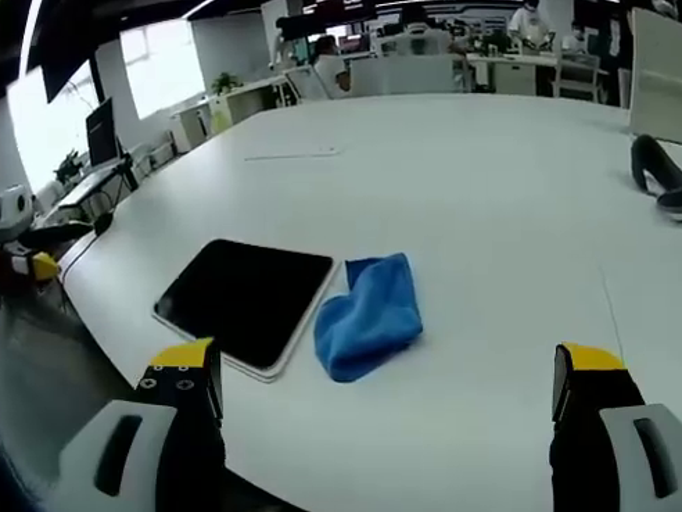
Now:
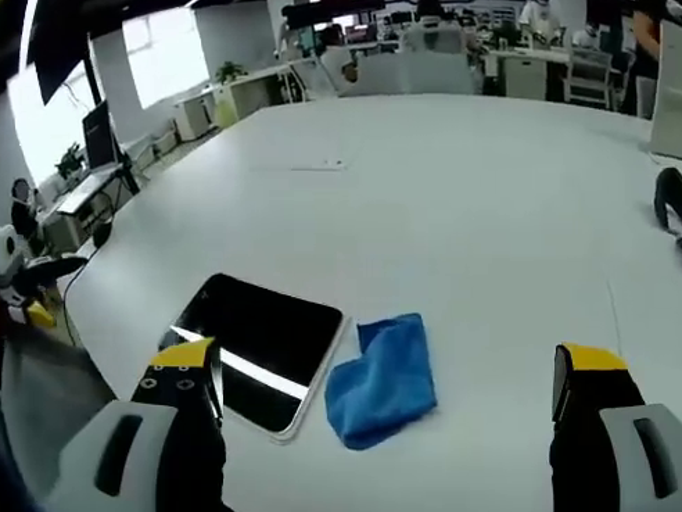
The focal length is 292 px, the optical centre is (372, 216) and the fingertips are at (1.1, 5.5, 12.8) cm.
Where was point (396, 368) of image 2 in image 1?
[382, 298]
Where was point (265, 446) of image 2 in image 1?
[253, 384]
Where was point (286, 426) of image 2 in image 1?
[273, 362]
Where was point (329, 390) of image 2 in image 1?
[317, 326]
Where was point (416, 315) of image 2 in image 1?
[402, 255]
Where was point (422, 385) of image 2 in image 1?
[408, 312]
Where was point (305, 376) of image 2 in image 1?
[294, 317]
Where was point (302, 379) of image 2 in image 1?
[291, 319]
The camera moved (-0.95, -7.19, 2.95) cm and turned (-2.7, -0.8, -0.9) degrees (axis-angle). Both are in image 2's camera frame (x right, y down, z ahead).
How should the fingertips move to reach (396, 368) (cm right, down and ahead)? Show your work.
Match in image 1: (382, 298)
Lens distortion: too large to triangulate
Estimated depth ≈ 23.6 cm
Right of the camera ≈ 2.1 cm
Down from the camera ≈ 13.6 cm
Offset = (right, down, depth) − fingertips = (2.1, 13.6, 23.6) − (1.1, 5.5, 12.8) = (1.0, 8.1, 10.8) cm
Between the fingers? no
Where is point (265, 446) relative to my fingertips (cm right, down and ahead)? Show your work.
Match in image 1: (253, 384)
Lens distortion: too large to triangulate
Estimated depth ≈ 19.4 cm
Right of the camera ≈ -9.9 cm
Down from the camera ≈ 21.2 cm
Offset = (right, down, depth) − fingertips = (-9.9, 21.2, 19.4) − (1.1, 5.5, 12.8) = (-11.0, 15.7, 6.6) cm
Between the fingers? no
